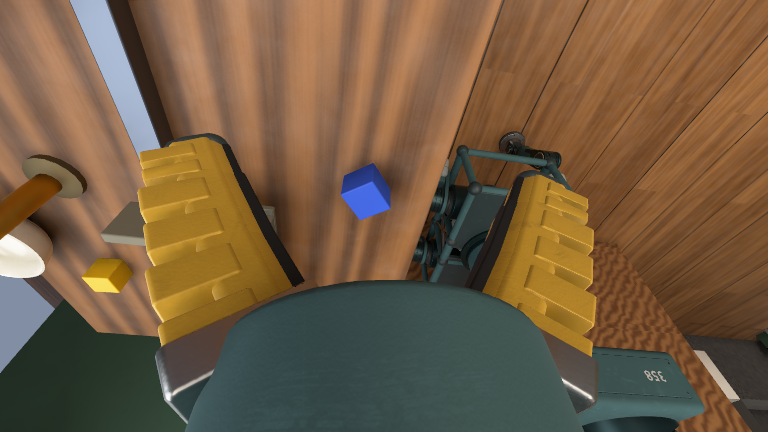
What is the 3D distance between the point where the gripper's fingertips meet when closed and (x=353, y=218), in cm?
31.2

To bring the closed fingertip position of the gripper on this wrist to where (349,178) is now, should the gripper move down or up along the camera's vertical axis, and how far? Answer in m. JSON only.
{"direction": "up", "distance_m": 0.035}

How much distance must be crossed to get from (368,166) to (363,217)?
0.199 feet

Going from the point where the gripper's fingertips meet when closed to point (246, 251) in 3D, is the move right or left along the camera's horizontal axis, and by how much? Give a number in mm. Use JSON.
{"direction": "left", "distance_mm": 27}

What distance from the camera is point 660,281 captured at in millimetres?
1838

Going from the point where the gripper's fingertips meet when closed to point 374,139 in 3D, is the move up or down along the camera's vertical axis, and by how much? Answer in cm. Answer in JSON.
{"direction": "up", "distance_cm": 7.6}

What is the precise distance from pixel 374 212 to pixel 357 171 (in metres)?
0.052

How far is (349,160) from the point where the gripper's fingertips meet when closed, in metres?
0.255

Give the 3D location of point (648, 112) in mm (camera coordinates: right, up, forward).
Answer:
(959, 375, 1133)

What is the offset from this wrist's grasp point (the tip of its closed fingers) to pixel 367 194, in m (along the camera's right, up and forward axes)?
(-0.016, 0.015, 0.231)

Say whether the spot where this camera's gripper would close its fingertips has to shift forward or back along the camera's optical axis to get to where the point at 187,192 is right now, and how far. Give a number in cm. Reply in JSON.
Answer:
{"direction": "back", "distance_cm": 4.0}

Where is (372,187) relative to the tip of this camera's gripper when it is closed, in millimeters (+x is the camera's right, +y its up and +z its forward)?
(-10, 22, 225)

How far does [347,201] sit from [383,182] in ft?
0.164

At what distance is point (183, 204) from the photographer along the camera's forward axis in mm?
76

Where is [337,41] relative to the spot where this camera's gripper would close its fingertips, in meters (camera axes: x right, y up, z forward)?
(-0.039, 0.147, 0.161)

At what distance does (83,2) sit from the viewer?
23.9cm

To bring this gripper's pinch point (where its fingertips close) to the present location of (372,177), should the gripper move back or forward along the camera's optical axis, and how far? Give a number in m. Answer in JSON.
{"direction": "forward", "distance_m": 0.226}

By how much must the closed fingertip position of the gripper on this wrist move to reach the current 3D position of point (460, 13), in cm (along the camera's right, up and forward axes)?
(6.7, 16.2, 14.6)

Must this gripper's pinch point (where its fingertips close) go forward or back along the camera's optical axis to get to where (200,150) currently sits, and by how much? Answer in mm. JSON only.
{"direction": "back", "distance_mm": 25}

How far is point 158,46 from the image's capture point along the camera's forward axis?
282 mm
